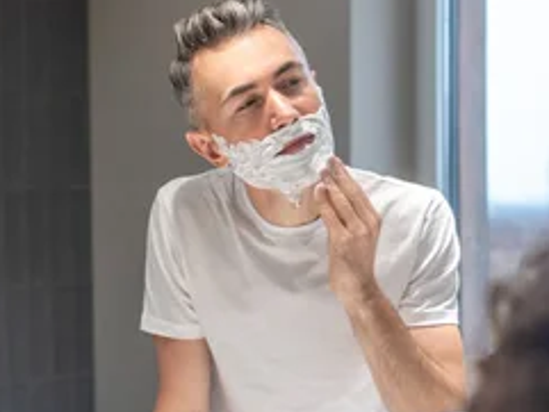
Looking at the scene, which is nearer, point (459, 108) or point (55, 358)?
point (55, 358)

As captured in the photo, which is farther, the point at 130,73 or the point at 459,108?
the point at 459,108

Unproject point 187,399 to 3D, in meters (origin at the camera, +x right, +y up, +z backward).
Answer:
(-0.08, -0.18, -1.18)

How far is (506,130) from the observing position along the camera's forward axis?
4.58ft

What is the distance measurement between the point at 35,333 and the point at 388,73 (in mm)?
449

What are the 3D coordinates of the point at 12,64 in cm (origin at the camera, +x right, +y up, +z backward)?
(-21, 11, -107)

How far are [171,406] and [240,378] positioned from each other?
0.08 meters

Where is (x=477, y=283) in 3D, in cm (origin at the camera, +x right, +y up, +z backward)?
(21, -8, -134)

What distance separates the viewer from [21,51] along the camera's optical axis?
1075 mm

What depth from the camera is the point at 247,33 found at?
1191mm

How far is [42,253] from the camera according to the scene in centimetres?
109

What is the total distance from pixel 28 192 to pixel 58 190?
1.0 inches

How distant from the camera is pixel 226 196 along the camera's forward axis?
1184 mm

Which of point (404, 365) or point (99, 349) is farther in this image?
point (404, 365)

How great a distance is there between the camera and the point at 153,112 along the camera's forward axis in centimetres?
113

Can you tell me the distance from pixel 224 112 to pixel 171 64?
0.07 metres

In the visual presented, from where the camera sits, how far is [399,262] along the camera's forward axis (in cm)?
132

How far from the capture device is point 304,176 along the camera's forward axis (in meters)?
1.23

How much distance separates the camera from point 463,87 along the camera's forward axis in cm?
137

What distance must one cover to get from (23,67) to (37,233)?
135 millimetres

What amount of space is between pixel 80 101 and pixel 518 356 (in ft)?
1.79
